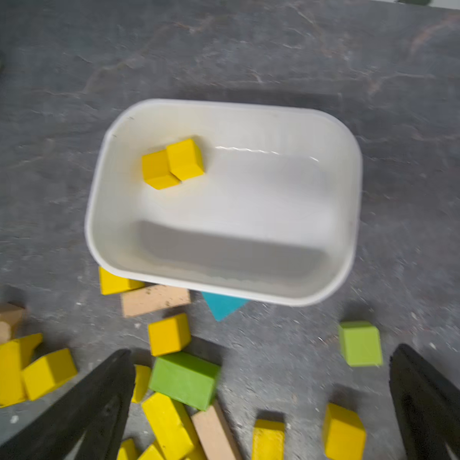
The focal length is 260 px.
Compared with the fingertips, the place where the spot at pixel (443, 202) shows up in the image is higher.
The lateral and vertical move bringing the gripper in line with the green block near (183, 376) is 72 millimetres to the left and 144 millimetres down.
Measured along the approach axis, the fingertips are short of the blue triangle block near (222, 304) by 152 millimetres.
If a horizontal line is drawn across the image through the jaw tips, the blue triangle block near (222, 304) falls above it.
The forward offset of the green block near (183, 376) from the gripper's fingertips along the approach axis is 95 millimetres.
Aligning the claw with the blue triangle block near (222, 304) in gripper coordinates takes 41 millimetres to the left and 112 millimetres down.
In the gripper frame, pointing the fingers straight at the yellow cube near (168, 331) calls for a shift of 90 millimetres to the left and 115 millimetres down.
